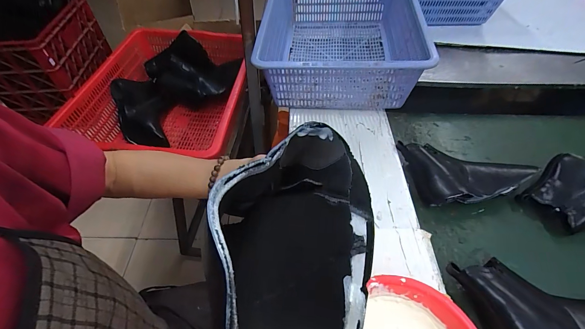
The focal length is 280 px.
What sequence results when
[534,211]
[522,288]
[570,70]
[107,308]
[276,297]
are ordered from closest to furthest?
[276,297] < [107,308] < [522,288] < [534,211] < [570,70]

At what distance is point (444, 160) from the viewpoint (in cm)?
58.9

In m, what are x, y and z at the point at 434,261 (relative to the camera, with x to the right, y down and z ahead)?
(0.229, 0.157, 0.460)

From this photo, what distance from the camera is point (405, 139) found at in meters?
0.699

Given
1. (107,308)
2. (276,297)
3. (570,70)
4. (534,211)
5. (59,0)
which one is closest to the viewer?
(276,297)

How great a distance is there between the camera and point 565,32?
3.123 feet

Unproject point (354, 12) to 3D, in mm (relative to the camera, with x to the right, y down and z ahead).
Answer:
(195, -480, 896)

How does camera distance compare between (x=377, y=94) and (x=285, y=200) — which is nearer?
(x=285, y=200)

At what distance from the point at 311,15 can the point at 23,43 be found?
1360mm

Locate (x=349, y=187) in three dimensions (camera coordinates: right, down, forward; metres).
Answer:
(0.043, 0.017, 0.216)

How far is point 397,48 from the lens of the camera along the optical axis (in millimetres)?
725

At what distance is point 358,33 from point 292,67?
1.566ft

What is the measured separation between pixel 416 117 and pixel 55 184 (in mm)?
749

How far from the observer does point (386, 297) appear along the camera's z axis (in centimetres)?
39.3

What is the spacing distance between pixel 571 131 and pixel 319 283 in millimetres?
868

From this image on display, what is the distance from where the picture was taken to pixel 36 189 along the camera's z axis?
0.245 meters

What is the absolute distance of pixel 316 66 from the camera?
0.560m

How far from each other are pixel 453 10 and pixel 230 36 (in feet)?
2.264

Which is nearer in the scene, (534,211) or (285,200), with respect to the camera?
(285,200)

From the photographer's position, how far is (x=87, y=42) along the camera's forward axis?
67.52 inches

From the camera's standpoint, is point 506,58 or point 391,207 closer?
point 391,207

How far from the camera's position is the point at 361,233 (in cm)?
19.0

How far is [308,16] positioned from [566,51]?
2.584ft
